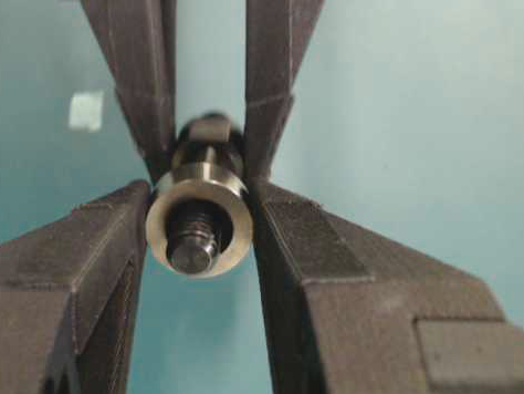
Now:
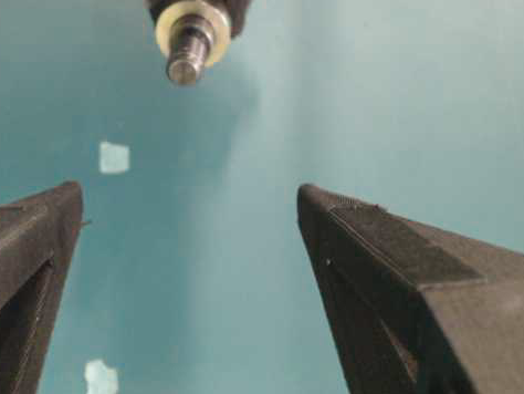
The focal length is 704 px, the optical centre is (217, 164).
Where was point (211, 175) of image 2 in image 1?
[213, 339]
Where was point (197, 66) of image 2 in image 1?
[209, 250]
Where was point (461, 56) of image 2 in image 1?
[515, 181]
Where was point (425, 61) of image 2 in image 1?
[472, 186]
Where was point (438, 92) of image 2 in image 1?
[490, 226]
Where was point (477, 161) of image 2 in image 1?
out of view
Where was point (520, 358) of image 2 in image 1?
on the gripper
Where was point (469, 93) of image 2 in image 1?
out of view
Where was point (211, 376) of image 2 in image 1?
out of view
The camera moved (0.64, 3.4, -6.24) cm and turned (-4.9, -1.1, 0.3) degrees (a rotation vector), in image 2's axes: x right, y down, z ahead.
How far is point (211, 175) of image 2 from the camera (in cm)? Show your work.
In image 1: (213, 339)
Lens distortion: small
With the camera's turn undone = (213, 339) rotated by (4.9, 1.1, -0.3) degrees = (227, 276)
Parallax in y = 276 − 175 = 101 px
Pixels from centre = 276 − 164 = 112 px
Depth = (focal length × move down − pixels from centre × move ahead) ÷ parallax = (704 × 3.4 − 112 × (-6.24)) ÷ 101 = (2393.6 − (-698.88)) ÷ 101 = 3092.48 ÷ 101 = 30.6 cm
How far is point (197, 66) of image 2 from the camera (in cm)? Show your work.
In image 1: (209, 250)
Lens distortion: small
With the camera's turn undone = (209, 250) rotated by (4.9, 1.1, -0.3) degrees = (223, 189)
Parallax in y = 189 − 66 = 123 px
Pixels from centre = 189 − 164 = 25 px
Depth = (focal length × move down − pixels from centre × move ahead) ÷ parallax = (704 × 3.4 − 25 × (-6.24)) ÷ 123 = (2393.6 − (-156)) ÷ 123 = 2549.6 ÷ 123 = 20.7 cm
